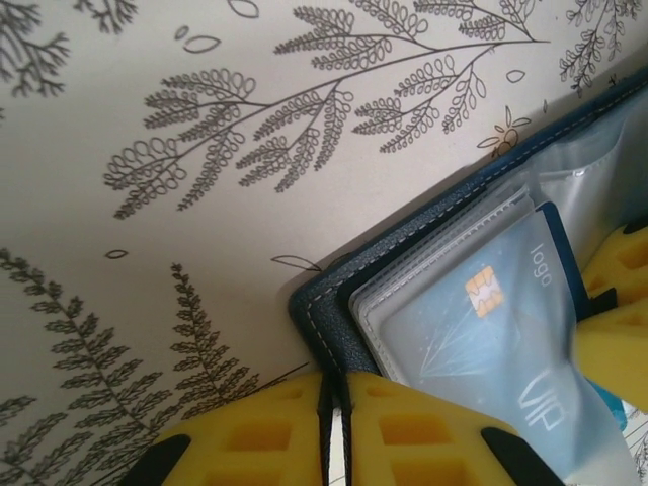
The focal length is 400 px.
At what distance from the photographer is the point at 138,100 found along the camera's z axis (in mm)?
66

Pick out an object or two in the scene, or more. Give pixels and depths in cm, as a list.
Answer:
- card holder (322, 315): 8.6 cm
- light blue card (496, 344): 10.1 cm

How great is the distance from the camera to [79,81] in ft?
0.202

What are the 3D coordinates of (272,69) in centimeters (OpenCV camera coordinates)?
(-1.0, -3.3, 7.4)

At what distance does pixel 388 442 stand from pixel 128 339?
51mm

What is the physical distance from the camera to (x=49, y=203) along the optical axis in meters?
0.063

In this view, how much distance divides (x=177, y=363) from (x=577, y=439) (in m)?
0.121

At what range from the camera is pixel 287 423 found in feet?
0.228

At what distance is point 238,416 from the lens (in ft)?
0.227

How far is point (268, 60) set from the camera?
0.074 metres

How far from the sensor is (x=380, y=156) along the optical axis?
8.8 centimetres

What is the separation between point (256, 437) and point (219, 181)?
48 millimetres

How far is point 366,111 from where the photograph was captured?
8.4 centimetres

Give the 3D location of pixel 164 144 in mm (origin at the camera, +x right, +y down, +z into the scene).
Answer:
(-29, -17, 69)

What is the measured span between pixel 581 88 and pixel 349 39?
3.01 inches

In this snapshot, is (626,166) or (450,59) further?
(626,166)

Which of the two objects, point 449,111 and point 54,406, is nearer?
point 54,406

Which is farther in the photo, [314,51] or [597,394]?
[597,394]
